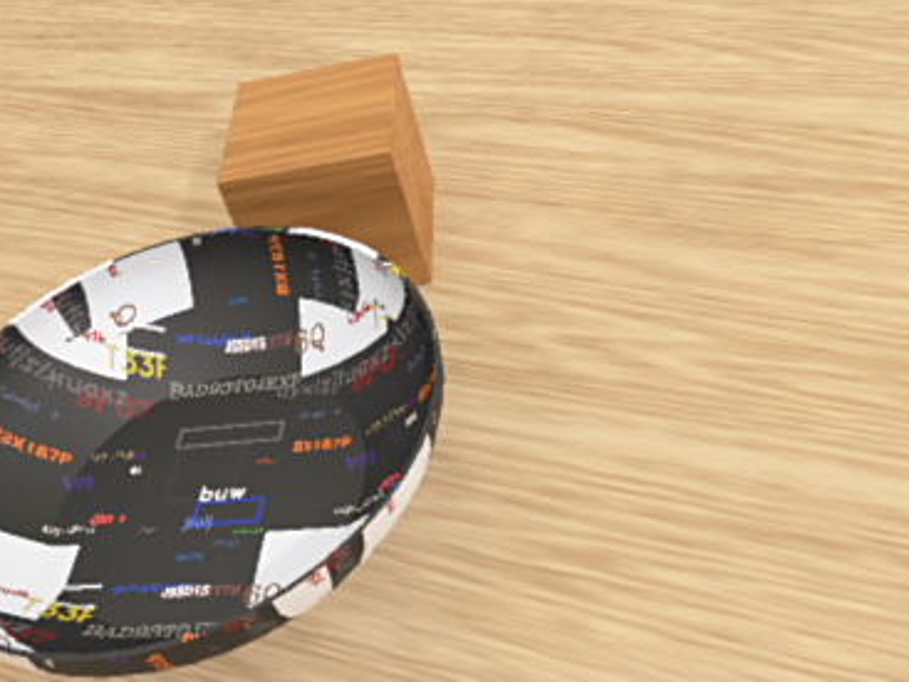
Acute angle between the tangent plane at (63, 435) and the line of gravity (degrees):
54°
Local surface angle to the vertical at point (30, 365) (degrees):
31°
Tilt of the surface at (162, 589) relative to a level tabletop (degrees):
0°
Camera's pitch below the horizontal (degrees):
43°
